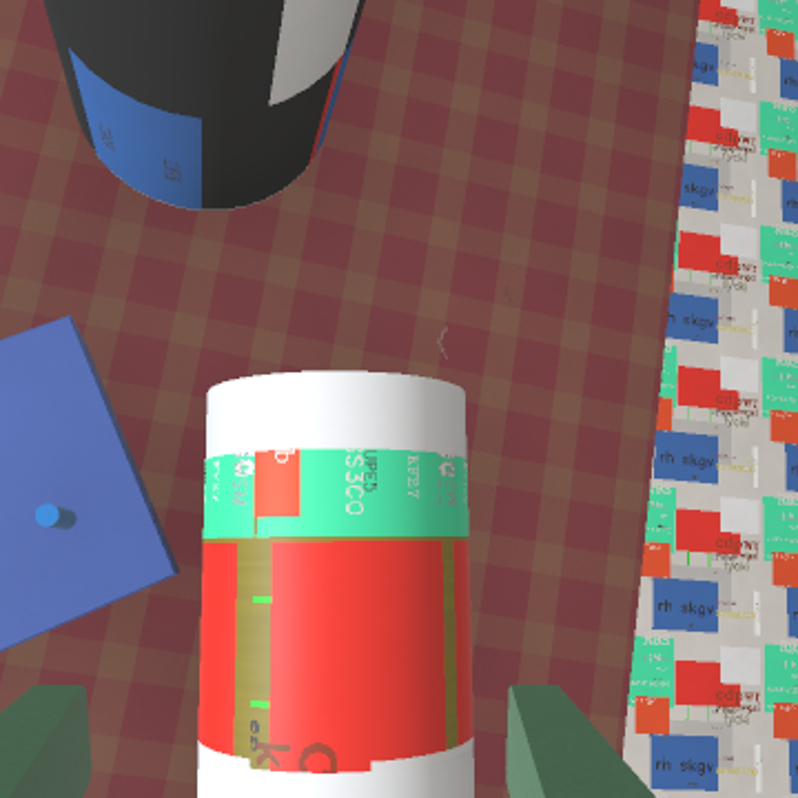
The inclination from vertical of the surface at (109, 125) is 0°.
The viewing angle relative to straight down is 16°.
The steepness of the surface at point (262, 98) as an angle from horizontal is 90°.
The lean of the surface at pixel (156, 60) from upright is 0°.
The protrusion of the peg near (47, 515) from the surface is 2.4 cm.
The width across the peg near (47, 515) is 0.4 cm.
